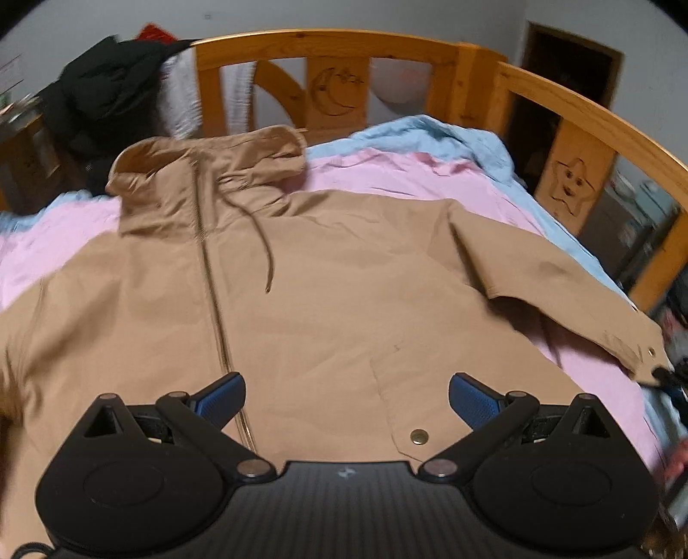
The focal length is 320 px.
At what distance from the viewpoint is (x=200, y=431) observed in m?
0.070

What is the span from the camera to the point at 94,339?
0.237 m

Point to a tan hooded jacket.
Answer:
(327, 275)

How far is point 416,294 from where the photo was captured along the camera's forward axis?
1.014 feet

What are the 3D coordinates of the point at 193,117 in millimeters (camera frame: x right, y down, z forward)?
(-442, -501, 749)

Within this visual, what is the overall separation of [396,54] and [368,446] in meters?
0.656

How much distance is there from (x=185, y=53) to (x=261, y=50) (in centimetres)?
43.3

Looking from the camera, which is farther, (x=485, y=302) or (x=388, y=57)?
(x=388, y=57)

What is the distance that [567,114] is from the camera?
0.394 metres

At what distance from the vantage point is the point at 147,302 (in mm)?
274

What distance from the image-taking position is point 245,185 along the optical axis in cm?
41.7

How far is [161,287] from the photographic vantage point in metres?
0.289

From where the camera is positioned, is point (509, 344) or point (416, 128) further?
point (416, 128)

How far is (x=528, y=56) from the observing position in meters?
1.715

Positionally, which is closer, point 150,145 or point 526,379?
point 526,379

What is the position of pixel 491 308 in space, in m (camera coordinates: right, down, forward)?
(0.151, 0.019, 0.309)

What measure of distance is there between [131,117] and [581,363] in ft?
3.306

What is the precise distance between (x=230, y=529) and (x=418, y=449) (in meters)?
0.202
